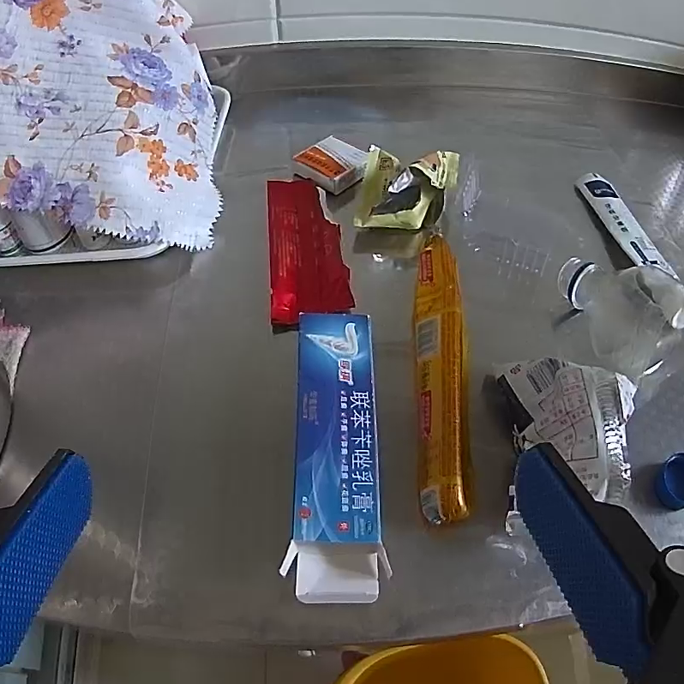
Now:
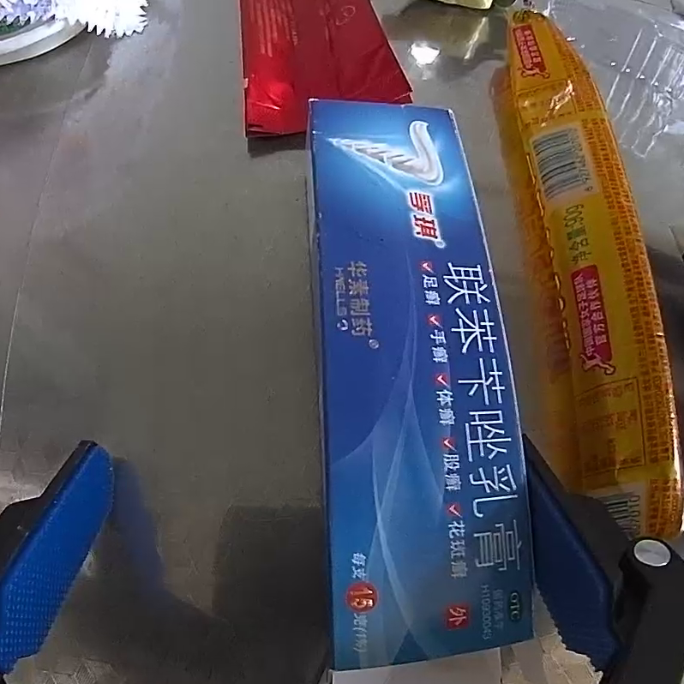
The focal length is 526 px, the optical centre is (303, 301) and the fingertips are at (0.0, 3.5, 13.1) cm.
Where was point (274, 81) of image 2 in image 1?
[286, 292]
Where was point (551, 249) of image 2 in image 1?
[417, 379]
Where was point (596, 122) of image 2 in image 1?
[449, 314]
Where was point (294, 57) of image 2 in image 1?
[298, 275]
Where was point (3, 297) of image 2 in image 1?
[142, 405]
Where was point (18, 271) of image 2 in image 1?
[146, 392]
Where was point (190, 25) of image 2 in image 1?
[239, 243]
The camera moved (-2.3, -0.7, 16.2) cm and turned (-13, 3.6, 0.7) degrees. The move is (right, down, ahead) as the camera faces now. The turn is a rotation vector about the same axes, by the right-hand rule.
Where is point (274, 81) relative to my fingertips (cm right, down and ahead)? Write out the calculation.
Same point in image 1: (286, 292)
Lens distortion: too large to triangulate
Depth by eye ≈ 16.7 cm
Right of the camera ≈ -1.0 cm
Down from the camera ≈ -7.5 cm
Offset = (right, down, depth) - fingertips = (-1.0, -7.5, 16.7) - (0.0, 3.5, 13.1) = (-1.0, -11.0, 3.6) cm
Between the fingers? no
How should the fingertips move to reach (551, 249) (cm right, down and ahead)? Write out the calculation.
Same point in image 1: (417, 379)
Lens distortion: too large to triangulate
Depth by eye ≈ 13.7 cm
Right of the camera ≈ 7.0 cm
Down from the camera ≈ -1.5 cm
Offset = (right, down, depth) - fingertips = (7.0, -1.5, 13.7) - (0.0, 3.5, 13.1) = (7.0, -5.0, 0.6) cm
Between the fingers? no
